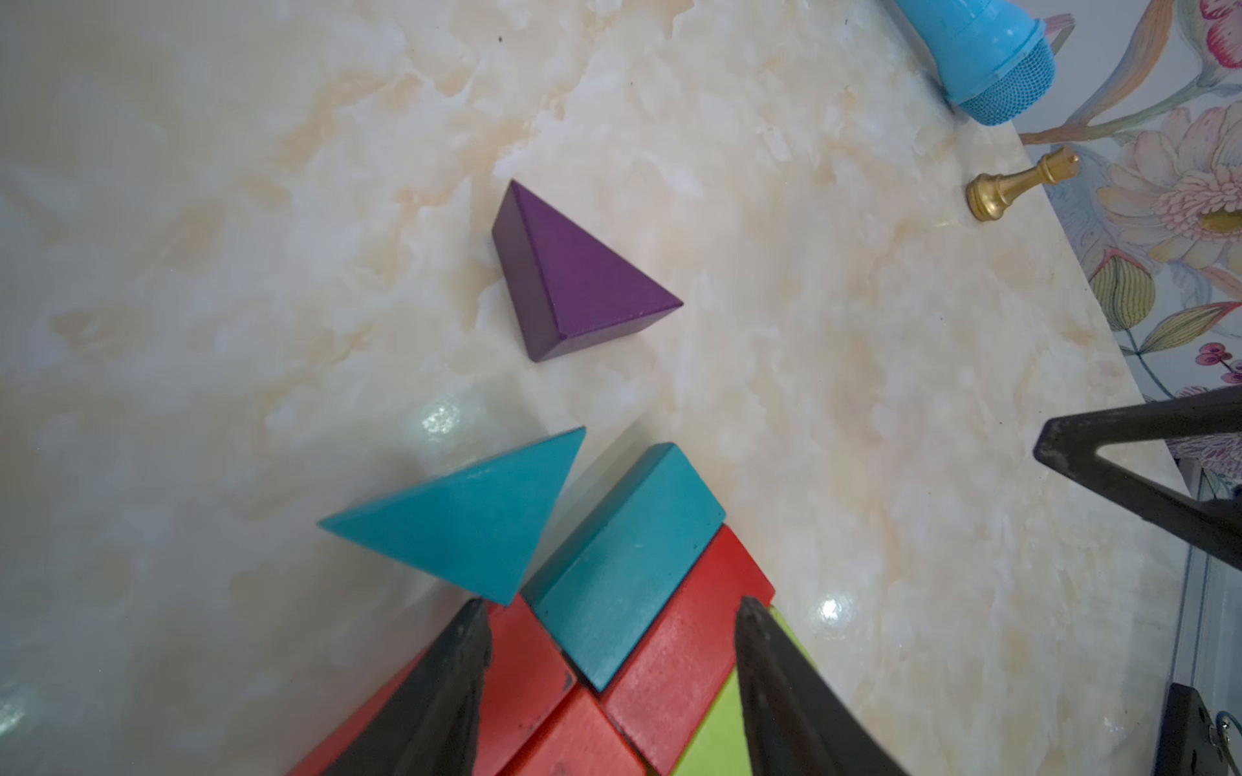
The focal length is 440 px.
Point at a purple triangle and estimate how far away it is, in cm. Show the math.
Location: (584, 297)
Edges: (525, 341), (598, 240)
Apparent span = sqrt((598 - 525)^2 + (341 - 240)^2) = 125 px
True span ≈ 3.5 cm
Distance = focal length * true span / apparent span = 440 * 3.5 / 125 = 12.3 cm
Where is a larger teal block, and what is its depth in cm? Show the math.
Location: (597, 593)
Edges: (558, 643), (704, 482)
Apparent span = sqrt((704 - 558)^2 + (643 - 482)^2) = 217 px
True span ≈ 6.0 cm
Distance = focal length * true span / apparent span = 440 * 6.0 / 217 = 12.2 cm
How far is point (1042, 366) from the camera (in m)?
0.29
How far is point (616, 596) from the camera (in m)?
0.12
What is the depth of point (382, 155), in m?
0.13
